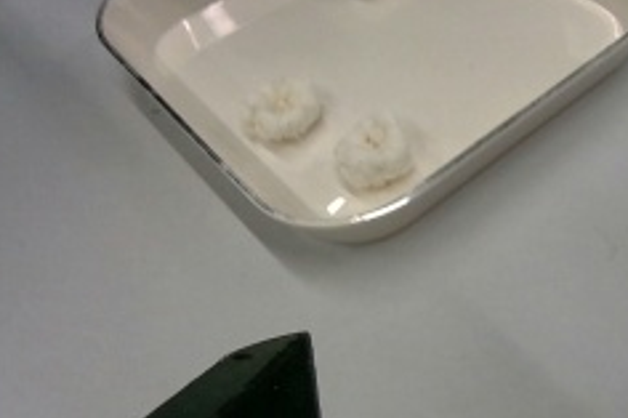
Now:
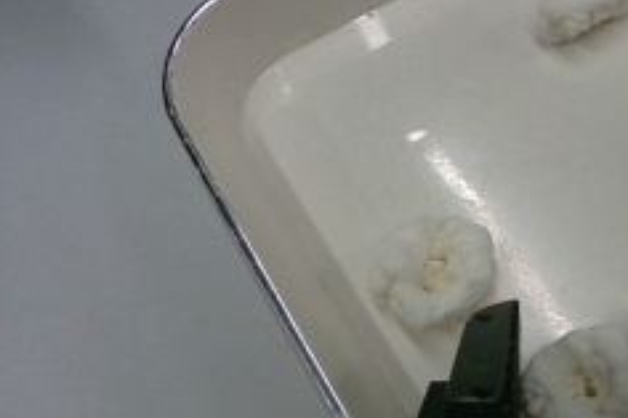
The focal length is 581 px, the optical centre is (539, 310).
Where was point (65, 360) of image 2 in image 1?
[42, 197]
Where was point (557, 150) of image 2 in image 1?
[362, 46]
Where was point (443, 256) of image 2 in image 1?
[285, 98]
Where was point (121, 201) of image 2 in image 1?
[73, 111]
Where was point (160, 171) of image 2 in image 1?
[100, 92]
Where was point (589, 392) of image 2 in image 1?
[374, 146]
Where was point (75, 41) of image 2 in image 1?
[31, 29]
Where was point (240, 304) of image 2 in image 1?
[160, 153]
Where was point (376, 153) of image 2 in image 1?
[245, 62]
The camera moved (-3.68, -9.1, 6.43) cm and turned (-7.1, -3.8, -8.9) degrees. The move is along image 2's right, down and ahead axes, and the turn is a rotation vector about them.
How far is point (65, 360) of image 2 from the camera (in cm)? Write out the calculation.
Same point in image 1: (42, 197)
Lens distortion: small
Corrected for the turn = (42, 197) rotated by (7.1, 3.8, 8.9) degrees = (116, 55)
Disparity in y = 55 - 360 = -305 px
Pixels from centre = 55 - 310 = -255 px
Depth = (focal length * move down - pixels from centre * move ahead) / disparity = (581 * (-9.1) - (-255) * 6.43) / (-305) = (-5287.1 - (-1639.65)) / (-305) = -3647.45 / (-305) = 12.0 cm
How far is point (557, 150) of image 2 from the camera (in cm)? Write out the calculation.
Same point in image 1: (362, 46)
Lens distortion: small
Corrected for the turn = (362, 46) rotated by (7.1, 3.8, 8.9) degrees = (443, -64)
Disparity in y = -64 - 150 = -214 px
Pixels from centre = -64 - 310 = -374 px
Depth = (focal length * move down - pixels from centre * move ahead) / disparity = (581 * (-9.1) - (-374) * 6.43) / (-214) = (-5287.1 - (-2404.82)) / (-214) = -2882.28 / (-214) = 13.5 cm
